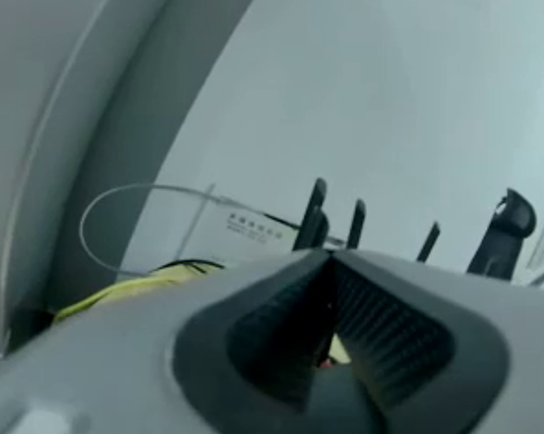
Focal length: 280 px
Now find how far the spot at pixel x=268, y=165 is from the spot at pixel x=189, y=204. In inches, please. They're about 5.8 in apart.
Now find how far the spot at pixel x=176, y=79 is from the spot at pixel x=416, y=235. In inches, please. They're about 25.5 in apart.
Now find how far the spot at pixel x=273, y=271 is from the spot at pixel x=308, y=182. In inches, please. They're about 16.3 in apart.
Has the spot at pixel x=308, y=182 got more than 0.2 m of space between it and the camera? Yes.
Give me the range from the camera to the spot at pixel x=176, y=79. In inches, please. It's roughly 20.5 in from the lens.
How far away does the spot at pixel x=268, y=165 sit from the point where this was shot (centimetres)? It's roughly 47.2 cm from the lens.
